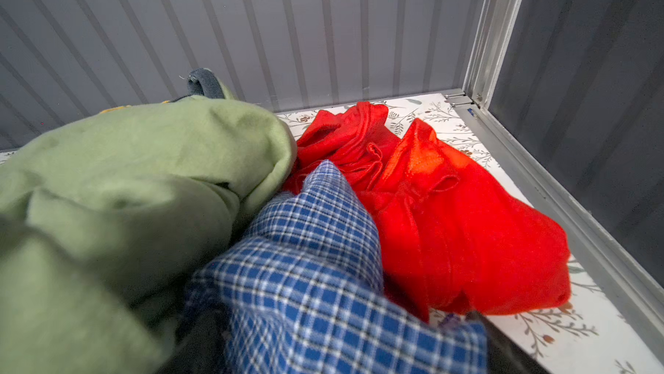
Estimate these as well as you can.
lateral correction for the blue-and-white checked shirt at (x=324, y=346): 0.3 cm left
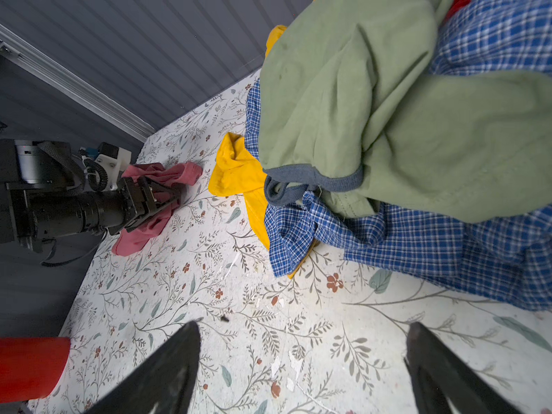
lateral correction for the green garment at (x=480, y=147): 9.4 cm right
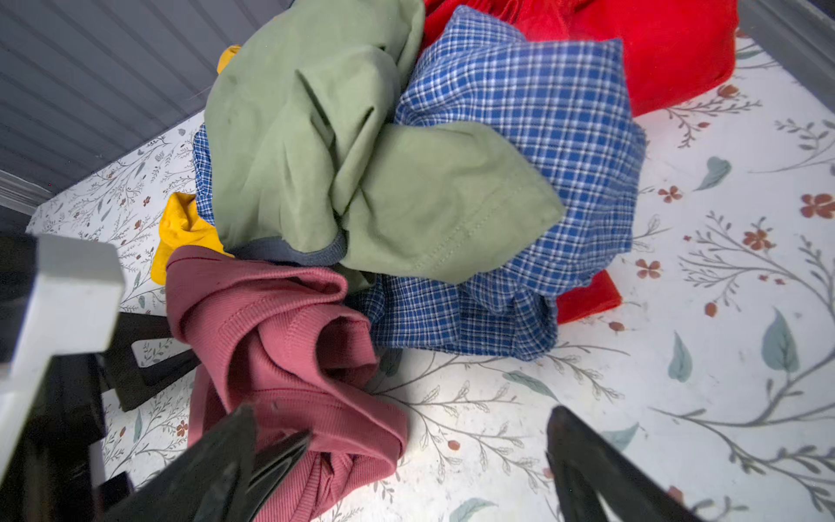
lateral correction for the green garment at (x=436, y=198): 1.8 cm right
